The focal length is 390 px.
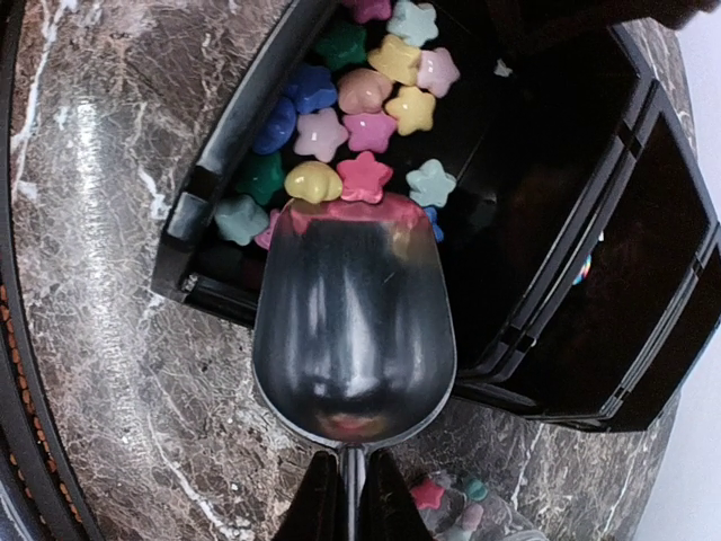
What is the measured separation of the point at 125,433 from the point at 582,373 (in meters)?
0.272

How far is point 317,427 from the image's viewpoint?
3.65 inches

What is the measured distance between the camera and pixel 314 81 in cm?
14.0

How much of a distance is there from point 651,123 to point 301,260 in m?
0.147

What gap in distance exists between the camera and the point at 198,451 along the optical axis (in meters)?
0.193

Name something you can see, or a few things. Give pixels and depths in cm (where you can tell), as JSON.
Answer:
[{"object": "star candies", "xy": [363, 176], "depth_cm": 15.6}, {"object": "metal scoop", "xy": [355, 327]}]

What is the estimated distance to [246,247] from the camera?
0.515 ft

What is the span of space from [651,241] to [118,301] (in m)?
0.309

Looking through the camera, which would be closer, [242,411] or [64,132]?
[64,132]

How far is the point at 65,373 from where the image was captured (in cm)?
16.4

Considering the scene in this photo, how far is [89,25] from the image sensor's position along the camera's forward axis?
14.5 cm

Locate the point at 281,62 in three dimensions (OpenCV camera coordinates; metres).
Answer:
(-0.018, -0.053, 0.088)

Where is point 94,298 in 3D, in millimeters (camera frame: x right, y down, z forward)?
(-130, 14, 167)

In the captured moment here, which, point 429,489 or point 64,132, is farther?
point 429,489

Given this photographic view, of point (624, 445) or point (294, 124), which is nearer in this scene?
point (294, 124)

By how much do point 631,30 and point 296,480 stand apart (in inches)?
21.17

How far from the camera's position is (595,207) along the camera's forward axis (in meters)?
0.120

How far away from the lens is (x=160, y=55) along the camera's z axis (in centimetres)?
16.3
